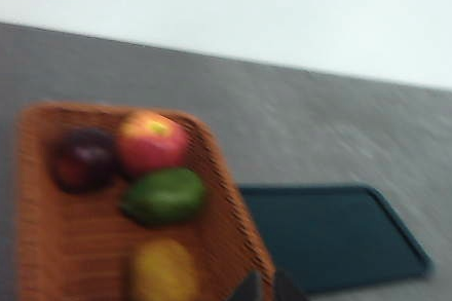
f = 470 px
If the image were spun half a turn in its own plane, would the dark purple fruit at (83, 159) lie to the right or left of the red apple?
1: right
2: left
1
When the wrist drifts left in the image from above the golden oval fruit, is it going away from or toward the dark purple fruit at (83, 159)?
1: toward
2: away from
1
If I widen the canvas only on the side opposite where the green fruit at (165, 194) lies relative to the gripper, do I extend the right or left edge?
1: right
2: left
1
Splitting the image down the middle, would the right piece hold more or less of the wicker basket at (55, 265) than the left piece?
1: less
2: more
1
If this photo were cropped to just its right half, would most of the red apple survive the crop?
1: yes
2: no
2
